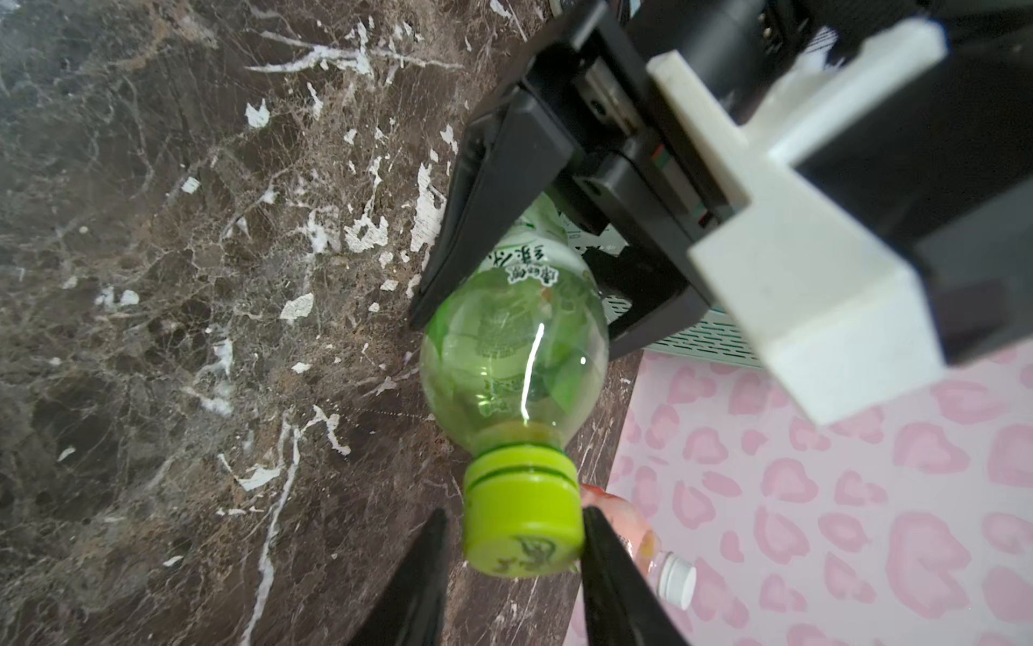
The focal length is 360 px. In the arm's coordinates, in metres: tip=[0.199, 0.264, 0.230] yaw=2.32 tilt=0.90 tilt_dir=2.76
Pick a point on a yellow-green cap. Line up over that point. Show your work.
Yellow-green cap: pixel (522, 514)
Spot straight below the gripper: (515, 530)
Offset right in the image ≈ -0.010 m
Offset up in the image ≈ 0.014 m
Image right, in the arm's axes = (cos(yaw), sin(yaw)) = (cos(2.32), sin(2.32)) = (-0.681, 0.732)
Image up, in the arm's axes = (-sin(yaw), cos(yaw)) = (-0.732, -0.681)
Move = offset right * image right + offset up * image up = -0.010 * (-0.681, 0.732) + 0.014 * (-0.732, -0.681) = (-0.003, -0.017) m
New position = tip + move = (0.199, 0.264) + (-0.003, -0.017) = (0.196, 0.247) m
Length of the move = sqrt((-0.003)^2 + (-0.017)^2) = 0.017 m
Lined up before moving (within 0.02 m)? 0.017 < 0.02, so yes
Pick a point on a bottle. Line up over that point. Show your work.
Bottle: pixel (514, 353)
Spot straight below the gripper: (515, 530)
Offset right in the image ≈ 0.008 m
Offset up in the image ≈ 0.041 m
Image right, in the arm's axes = (cos(yaw), sin(yaw)) = (cos(2.32), sin(2.32)) = (-0.681, 0.732)
Image up, in the arm's axes = (-sin(yaw), cos(yaw)) = (-0.732, -0.681)
Move = offset right * image right + offset up * image up = 0.008 * (-0.681, 0.732) + 0.041 * (-0.732, -0.681) = (-0.035, -0.022) m
New position = tip + move = (0.199, 0.264) + (-0.035, -0.022) = (0.164, 0.242) m
Length of the move = sqrt((-0.035)^2 + (-0.022)^2) = 0.041 m
Lined up before moving (within 0.02 m)? 0.041 >= 0.02, so no
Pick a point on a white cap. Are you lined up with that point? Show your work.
White cap: pixel (676, 588)
Spot straight below the gripper: (515, 530)
Offset right in the image ≈ 0.194 m
Offset up in the image ≈ -0.149 m
Image right, in the arm's axes = (cos(yaw), sin(yaw)) = (cos(2.32), sin(2.32)) = (-0.681, 0.732)
Image up, in the arm's axes = (-sin(yaw), cos(yaw)) = (-0.732, -0.681)
Move = offset right * image right + offset up * image up = 0.194 * (-0.681, 0.732) + (-0.149) * (-0.732, -0.681) = (-0.023, 0.243) m
New position = tip + move = (0.199, 0.264) + (-0.023, 0.243) = (0.176, 0.507) m
Length of the move = sqrt((-0.023)^2 + 0.243^2) = 0.244 m
Lined up (within 0.02 m)? 0.244 >= 0.02, so no
